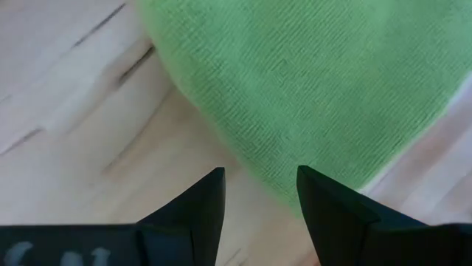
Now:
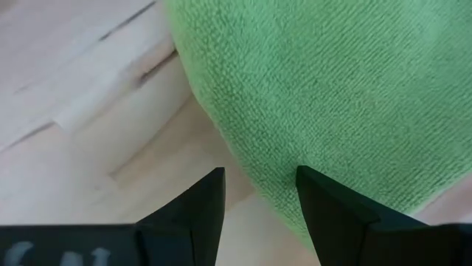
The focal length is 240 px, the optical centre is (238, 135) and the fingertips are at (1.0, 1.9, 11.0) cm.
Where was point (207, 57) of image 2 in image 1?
[184, 47]
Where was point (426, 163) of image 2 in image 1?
[387, 128]
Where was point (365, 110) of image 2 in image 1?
[333, 83]
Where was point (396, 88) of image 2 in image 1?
[358, 62]
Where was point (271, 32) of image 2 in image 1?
[240, 19]
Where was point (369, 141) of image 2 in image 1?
[338, 114]
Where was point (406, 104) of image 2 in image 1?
[368, 76]
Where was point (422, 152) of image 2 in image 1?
[383, 119]
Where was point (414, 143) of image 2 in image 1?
[376, 111]
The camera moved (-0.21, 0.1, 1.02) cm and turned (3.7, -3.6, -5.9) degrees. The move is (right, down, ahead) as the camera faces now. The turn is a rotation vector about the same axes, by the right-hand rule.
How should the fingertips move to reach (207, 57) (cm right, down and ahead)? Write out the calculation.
Match in image 1: (184, 47)
Lens distortion: small
Corrected for the turn = (184, 47) rotated by (-3.7, 3.6, 5.9) degrees = (209, 61)
Parallax in y = 61 − 57 = 4 px, too small to triangulate
Depth by eye ≈ 10.0 cm
Right of the camera = (x − centre x) × depth ÷ focal length = (207 − 238) × 10.0 ÷ 240 = -1.3 cm
Down from the camera = (y − centre y) × depth ÷ focal length = (57 − 135) × 10.0 ÷ 240 = -3.2 cm
From the fingertips = (right, down, depth) − fingertips = (-1.3, -3.2, 10.0) − (1.0, 1.9, 11.0) = (-2.3, -5.1, -1.0) cm
Would closing now pinch that exact spot? no
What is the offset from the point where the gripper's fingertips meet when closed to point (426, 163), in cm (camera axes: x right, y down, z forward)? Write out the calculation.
Match in image 1: (387, 128)
Lens distortion: small
Corrected for the turn = (387, 128) rotated by (-3.7, 3.6, 5.9) degrees = (408, 160)
Parallax in x = 408 − 426 = -18 px
Pixels from centre = 408 − 238 = 170 px
Depth = (focal length × move right − pixels from centre × move ahead) ÷ parallax = (240 × (-0.21) − 170 × 1.02) ÷ (-18) = (-50.4 − 173.4) ÷ (-18) = -223.8 ÷ (-18) = 12.4 cm
Right of the camera ≈ 9.9 cm
Down from the camera ≈ 1.5 cm
From the fingertips = (right, down, depth) − fingertips = (9.9, 1.5, 12.4) − (1.0, 1.9, 11.0) = (8.9, -0.4, 1.4) cm
Would closing now pinch that exact spot? no
